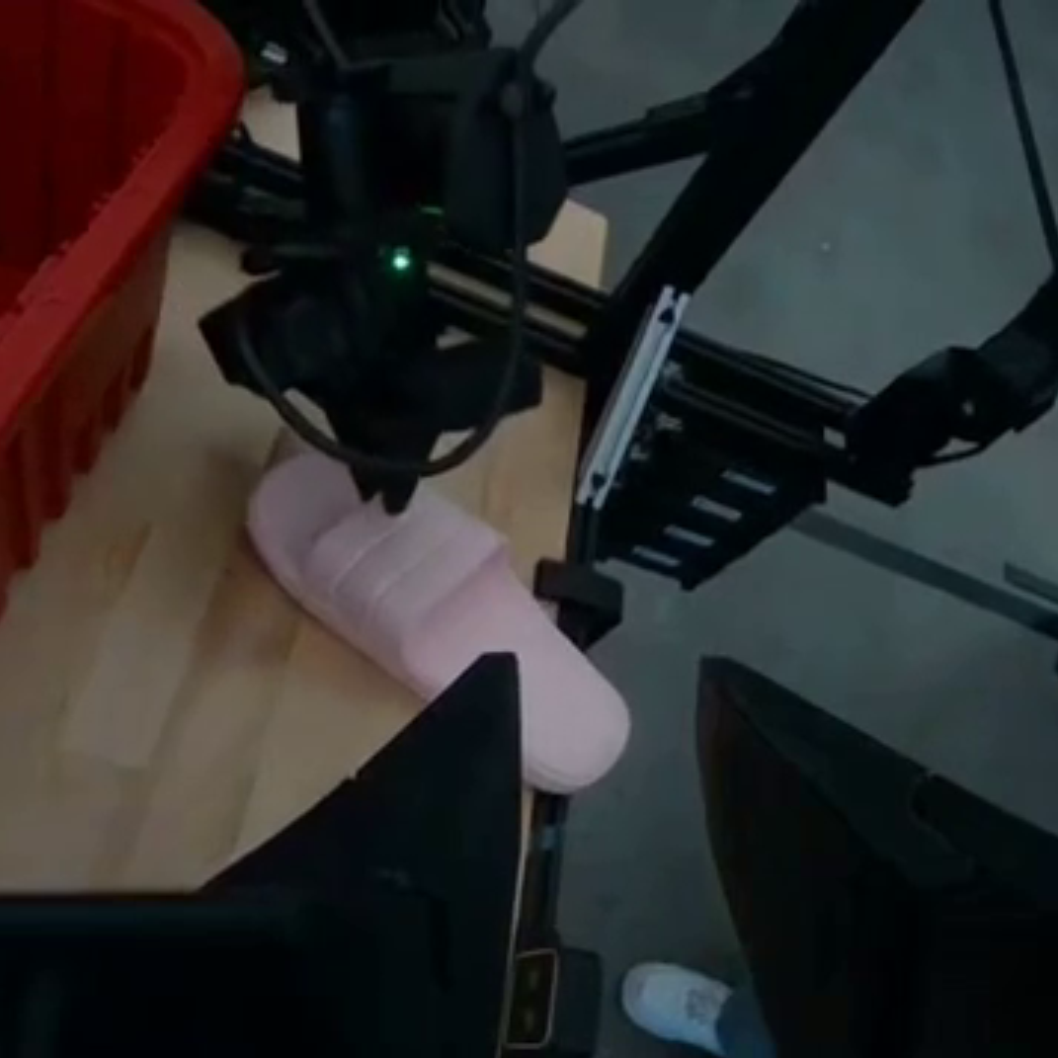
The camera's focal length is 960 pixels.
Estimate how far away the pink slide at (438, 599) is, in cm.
56.5
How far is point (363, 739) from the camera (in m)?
0.52
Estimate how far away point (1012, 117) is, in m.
3.37
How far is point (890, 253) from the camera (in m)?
2.58
